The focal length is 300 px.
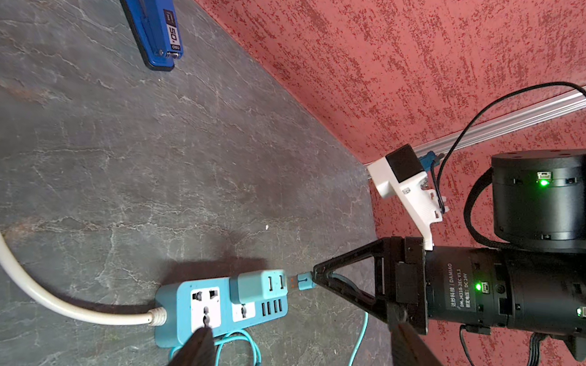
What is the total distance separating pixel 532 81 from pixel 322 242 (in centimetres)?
57.1

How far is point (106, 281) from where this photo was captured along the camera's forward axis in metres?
0.255

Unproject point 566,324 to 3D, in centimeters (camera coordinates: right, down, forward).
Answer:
(18.6, 9.0, 20.4)

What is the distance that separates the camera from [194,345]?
87mm

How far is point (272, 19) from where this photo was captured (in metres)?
0.494

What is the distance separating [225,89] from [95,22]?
173 millimetres

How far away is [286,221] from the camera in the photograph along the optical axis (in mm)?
487

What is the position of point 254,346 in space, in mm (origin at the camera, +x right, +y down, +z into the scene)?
(-43, 172, 352)

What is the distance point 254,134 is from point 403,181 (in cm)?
26.9

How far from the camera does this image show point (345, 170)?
0.755m

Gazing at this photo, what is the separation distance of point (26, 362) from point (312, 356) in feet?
1.140

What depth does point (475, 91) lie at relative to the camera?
2.157 feet

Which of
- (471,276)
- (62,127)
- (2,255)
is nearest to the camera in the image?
(2,255)

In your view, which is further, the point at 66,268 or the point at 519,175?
the point at 66,268

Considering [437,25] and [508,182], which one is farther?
[437,25]

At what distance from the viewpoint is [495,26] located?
51.1cm

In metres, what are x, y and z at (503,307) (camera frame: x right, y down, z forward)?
(0.153, 0.084, 0.218)

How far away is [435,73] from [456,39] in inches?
3.20

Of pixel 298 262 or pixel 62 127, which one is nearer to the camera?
pixel 62 127

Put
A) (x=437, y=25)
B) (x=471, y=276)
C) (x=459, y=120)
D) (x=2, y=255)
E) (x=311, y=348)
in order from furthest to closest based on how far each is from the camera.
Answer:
1. (x=459, y=120)
2. (x=437, y=25)
3. (x=311, y=348)
4. (x=471, y=276)
5. (x=2, y=255)

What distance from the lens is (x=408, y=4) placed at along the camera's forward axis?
47.2cm

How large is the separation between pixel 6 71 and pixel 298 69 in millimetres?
444

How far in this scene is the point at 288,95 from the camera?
1.989ft
